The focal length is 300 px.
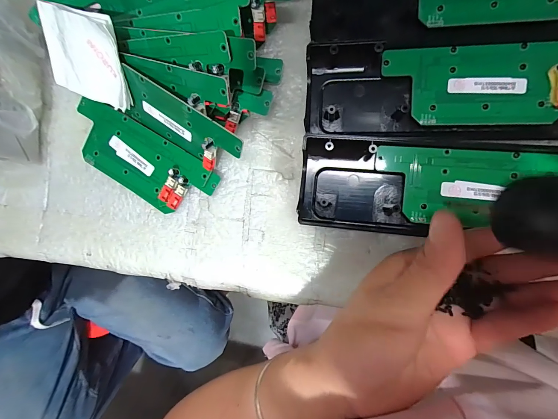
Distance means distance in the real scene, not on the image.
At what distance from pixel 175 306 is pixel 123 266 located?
0.906 feet

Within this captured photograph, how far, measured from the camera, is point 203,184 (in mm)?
247

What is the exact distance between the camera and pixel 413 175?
0.707 ft

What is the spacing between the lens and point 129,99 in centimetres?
23.7

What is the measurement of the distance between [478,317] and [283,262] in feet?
0.439

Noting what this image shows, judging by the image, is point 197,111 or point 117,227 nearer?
point 197,111

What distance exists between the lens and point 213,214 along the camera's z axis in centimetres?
25.3

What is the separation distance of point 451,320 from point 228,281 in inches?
6.50

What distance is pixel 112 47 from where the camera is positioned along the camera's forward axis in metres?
0.213

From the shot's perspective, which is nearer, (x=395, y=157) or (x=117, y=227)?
(x=395, y=157)

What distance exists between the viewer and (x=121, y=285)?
496mm

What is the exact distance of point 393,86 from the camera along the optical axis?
0.222 metres

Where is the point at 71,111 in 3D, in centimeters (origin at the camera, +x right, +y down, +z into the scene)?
(-19.2, -9.0, 27.3)

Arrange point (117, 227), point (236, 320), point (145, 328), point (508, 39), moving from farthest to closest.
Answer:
1. point (236, 320)
2. point (145, 328)
3. point (117, 227)
4. point (508, 39)

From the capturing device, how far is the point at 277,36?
240 millimetres

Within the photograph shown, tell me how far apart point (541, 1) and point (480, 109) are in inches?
3.07

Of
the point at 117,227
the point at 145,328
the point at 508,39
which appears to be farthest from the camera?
the point at 145,328

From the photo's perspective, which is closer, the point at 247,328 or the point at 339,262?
the point at 339,262

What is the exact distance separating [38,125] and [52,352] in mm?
505

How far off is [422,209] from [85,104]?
0.297 meters

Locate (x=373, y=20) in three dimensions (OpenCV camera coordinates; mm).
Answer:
(70, -140, 220)

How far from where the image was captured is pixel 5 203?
0.967 feet

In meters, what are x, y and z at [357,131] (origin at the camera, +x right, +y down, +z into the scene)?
(0.061, -0.060, 0.227)
